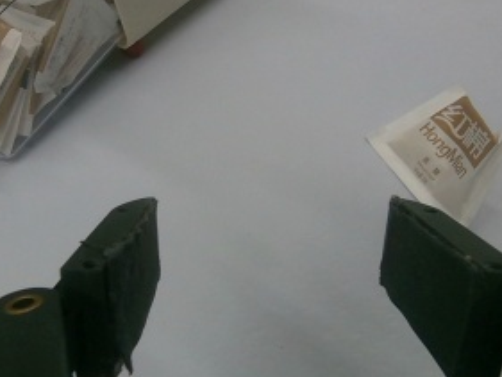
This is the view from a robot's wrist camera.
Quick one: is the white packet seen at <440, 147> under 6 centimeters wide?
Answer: yes
